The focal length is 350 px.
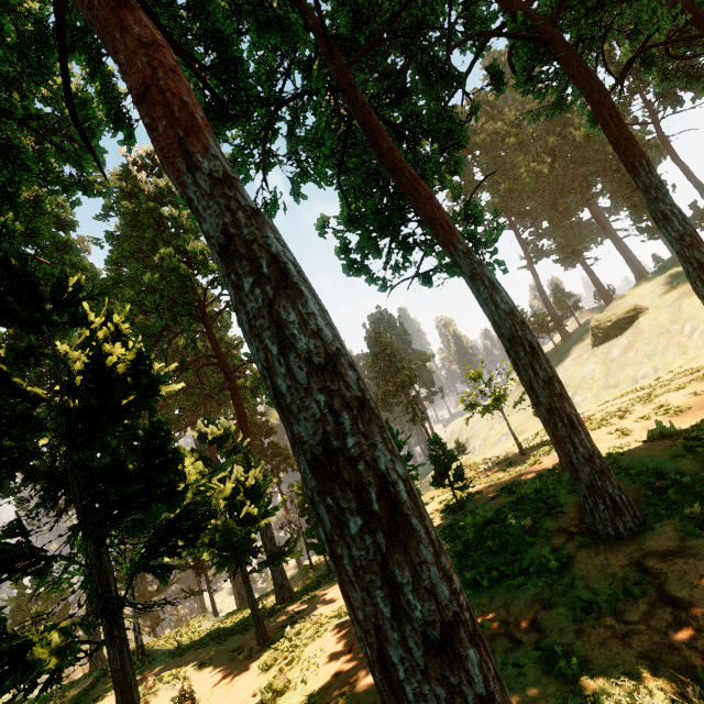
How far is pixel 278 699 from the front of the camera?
8328 millimetres

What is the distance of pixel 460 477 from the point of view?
1706cm

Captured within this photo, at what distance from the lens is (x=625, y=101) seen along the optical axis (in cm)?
4381

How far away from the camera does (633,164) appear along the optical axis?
10945 millimetres

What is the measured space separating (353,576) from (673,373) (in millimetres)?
37215

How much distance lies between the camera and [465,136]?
15.2 metres

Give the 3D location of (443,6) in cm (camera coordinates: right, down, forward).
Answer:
(352, -1324, 1348)

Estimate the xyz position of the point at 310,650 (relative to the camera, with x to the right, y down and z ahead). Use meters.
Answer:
(-1.15, 8.32, 9.80)

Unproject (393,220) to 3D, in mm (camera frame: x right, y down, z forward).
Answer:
(2117, -6745, 18062)

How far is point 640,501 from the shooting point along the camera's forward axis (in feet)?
26.5

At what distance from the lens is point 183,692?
440 inches

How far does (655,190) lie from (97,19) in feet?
46.2

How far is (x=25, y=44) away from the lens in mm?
7113

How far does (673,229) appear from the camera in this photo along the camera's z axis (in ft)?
34.9

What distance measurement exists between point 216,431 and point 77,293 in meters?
7.85

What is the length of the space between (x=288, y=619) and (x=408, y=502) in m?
16.7

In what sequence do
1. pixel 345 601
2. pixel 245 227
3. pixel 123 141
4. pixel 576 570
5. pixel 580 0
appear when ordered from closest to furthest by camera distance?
pixel 345 601, pixel 245 227, pixel 576 570, pixel 123 141, pixel 580 0

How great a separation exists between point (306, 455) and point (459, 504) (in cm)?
1679

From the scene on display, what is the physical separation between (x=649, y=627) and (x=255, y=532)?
503 inches

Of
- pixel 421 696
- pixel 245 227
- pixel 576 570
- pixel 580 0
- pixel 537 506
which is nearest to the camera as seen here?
pixel 421 696

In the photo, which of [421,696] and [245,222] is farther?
[245,222]

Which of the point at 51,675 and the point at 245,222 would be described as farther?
the point at 51,675

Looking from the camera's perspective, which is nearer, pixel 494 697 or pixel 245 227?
pixel 494 697
